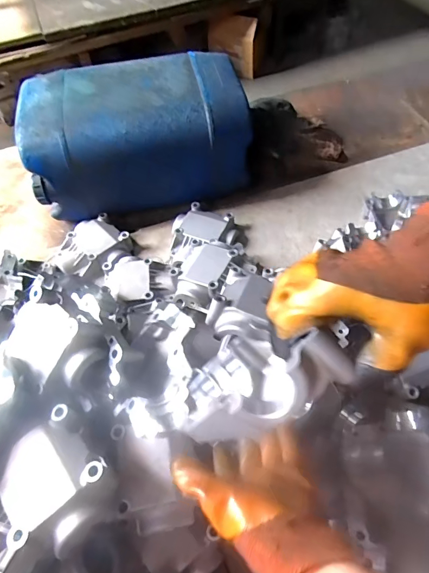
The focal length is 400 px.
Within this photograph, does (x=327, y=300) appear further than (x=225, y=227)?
No

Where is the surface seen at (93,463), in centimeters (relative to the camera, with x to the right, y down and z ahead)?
(-11.7, 17.1, 38.7)

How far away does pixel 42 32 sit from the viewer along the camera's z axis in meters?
1.493

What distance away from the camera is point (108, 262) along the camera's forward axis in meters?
0.782

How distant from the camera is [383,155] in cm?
97.4

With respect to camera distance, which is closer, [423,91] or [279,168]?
[279,168]

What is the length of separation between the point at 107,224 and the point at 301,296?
0.661 m

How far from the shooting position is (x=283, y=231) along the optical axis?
855mm

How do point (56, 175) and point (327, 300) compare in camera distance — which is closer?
point (327, 300)

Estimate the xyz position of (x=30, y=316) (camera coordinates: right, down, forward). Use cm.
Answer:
(-22.7, 3.7, 49.1)

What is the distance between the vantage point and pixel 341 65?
1982 millimetres

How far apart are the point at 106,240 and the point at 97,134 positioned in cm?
20.3

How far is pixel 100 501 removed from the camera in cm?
39.1

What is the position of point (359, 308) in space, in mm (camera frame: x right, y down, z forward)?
(90, 13, 250)

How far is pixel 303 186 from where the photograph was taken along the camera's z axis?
0.917 metres

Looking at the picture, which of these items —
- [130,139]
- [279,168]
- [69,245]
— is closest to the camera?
[130,139]

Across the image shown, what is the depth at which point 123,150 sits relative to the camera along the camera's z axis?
751 millimetres

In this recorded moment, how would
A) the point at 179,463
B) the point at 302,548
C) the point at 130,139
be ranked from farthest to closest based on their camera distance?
the point at 130,139
the point at 179,463
the point at 302,548

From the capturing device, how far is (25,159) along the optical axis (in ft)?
2.446

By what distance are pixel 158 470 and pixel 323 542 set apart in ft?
0.715

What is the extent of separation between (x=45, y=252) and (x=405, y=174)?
2.718 feet

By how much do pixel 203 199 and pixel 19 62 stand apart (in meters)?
1.155

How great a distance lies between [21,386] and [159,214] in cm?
53.6
